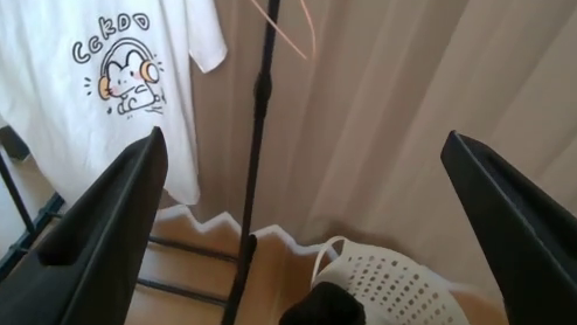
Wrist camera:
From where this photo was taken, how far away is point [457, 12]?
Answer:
approx. 29.2 inches
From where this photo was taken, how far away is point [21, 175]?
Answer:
approx. 56.4 inches
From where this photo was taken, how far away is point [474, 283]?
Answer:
approx. 55.7 inches
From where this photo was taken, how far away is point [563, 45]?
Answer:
approx. 29.1 inches
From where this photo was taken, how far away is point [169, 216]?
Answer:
approx. 56.7 inches
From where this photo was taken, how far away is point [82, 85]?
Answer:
approx. 29.1 inches
